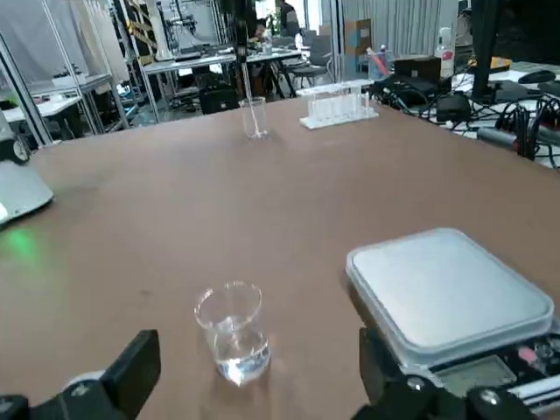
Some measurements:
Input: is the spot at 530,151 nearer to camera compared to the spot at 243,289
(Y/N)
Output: N
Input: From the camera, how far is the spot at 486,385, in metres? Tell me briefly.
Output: Maybe 0.242 m.
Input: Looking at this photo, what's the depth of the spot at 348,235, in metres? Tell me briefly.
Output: Roughly 0.479 m.
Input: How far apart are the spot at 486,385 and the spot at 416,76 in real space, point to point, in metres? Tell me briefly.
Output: I get 1.155 m.
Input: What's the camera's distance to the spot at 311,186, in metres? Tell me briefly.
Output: It's about 0.637 m away.
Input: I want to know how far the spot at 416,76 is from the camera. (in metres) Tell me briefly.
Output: I'd estimate 1.176 m.
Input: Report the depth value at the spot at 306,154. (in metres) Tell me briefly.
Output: Approximately 0.795 m.
